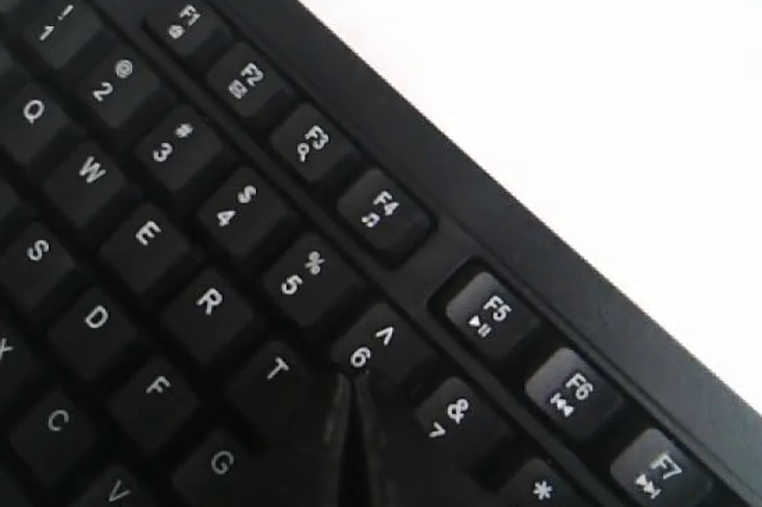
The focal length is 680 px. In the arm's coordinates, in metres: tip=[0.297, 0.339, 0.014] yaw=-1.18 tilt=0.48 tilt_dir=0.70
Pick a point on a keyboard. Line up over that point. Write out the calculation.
Keyboard: pixel (174, 211)
Spot straight below the gripper: (355, 456)
Offset right in the picture: about -0.037 m
Offset up in the picture: about 0.046 m
Picture right, in the arm's axes = (cos(yaw), sin(yaw)) = (cos(-1.18), sin(-1.18)) = (0.381, -0.925)
Picture up, in the arm's axes = (-sin(yaw), cos(yaw)) = (0.925, 0.381)
Move = offset right * picture right + offset up * picture up = -0.037 * (0.381, -0.925) + 0.046 * (0.925, 0.381) = (0.028, 0.052) m
Target = tip + move = (0.297, 0.339) + (0.028, 0.052) = (0.325, 0.391) m
Length of the move = sqrt(0.028^2 + 0.052^2) = 0.059 m
Already lined up (within 0.02 m)? 0.059 >= 0.02, so no
